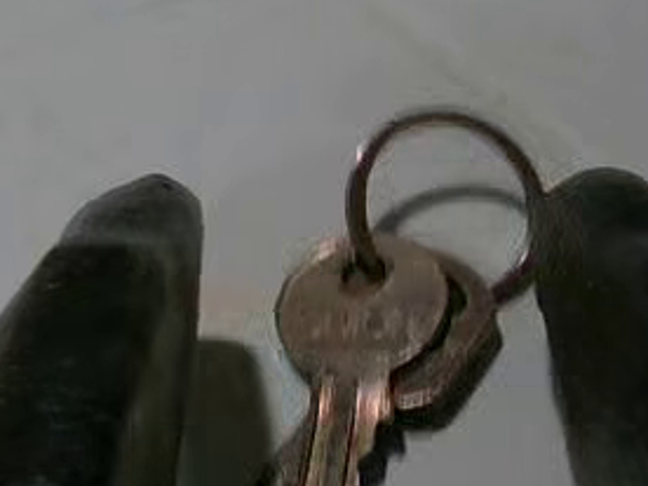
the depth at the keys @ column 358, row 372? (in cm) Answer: 11.1 cm
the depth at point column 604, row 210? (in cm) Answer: 9.9 cm
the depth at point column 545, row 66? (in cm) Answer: 15.0 cm
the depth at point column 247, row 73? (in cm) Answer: 15.1 cm
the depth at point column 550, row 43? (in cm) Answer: 15.4 cm
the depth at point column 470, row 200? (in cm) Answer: 13.3 cm
